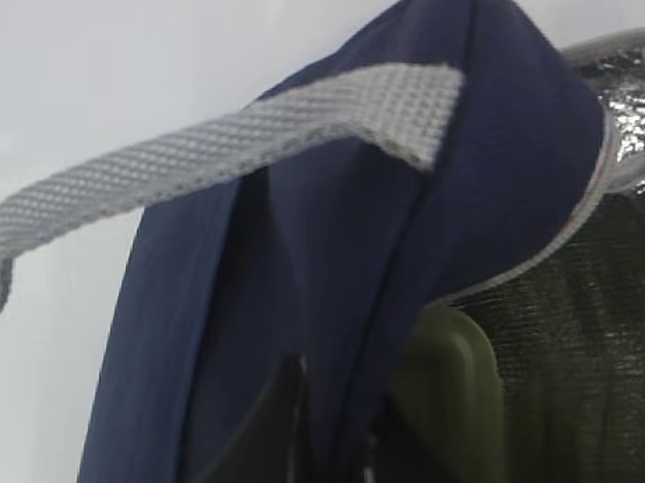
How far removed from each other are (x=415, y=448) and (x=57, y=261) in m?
0.29

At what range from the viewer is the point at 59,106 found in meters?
0.36

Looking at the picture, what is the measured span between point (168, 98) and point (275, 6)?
0.304 feet

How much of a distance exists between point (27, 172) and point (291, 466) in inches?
11.72

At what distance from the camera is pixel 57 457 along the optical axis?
300mm

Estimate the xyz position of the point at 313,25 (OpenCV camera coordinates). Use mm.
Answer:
(-6, -131, 414)

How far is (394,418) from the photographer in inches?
3.71

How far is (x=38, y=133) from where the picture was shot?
350mm

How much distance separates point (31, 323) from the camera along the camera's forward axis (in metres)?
0.32

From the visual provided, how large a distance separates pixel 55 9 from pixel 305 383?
0.35 metres

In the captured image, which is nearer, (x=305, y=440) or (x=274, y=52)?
(x=305, y=440)

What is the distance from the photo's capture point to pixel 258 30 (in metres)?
0.41

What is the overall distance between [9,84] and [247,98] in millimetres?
126

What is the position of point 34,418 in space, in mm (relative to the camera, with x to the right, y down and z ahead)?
(-126, 77, 303)

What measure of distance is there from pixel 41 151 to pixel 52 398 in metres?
0.12

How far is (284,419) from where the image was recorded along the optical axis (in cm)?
9.3

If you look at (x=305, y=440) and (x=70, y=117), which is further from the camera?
(x=70, y=117)

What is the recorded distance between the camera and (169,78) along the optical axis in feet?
1.27

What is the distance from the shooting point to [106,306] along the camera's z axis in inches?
12.94

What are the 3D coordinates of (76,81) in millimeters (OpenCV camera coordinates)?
(-134, -87, 372)
